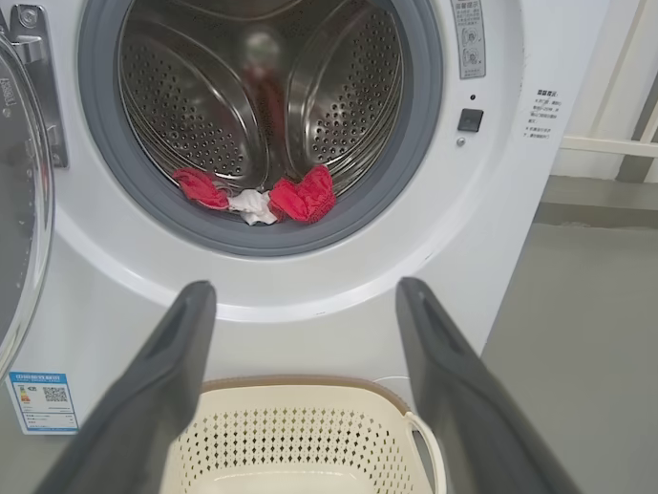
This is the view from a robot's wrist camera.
What is the distance between the point at (471, 43) and the point at (461, 172), measured point to point, in mm?
Answer:
Around 130 millimetres, point to point.
Is the point at (471, 43) farther from the camera than the point at (255, 295)? (yes/no)
Answer:
No
Guess how far the point at (299, 321) is from the lens. In mm, please.
Answer:
Estimated at 556 millimetres.
Next: depth of the point at (461, 172) minus depth of the point at (485, 14). In mm, please.
Answer:
The gap is 77 millimetres.
Please report the distance between the lens and the point at (50, 53). In mm, please.
Answer:
392 millimetres, roughly.
700 millimetres: is the point at (521, 78) farther than that from the camera? (yes/no)
Answer:
No
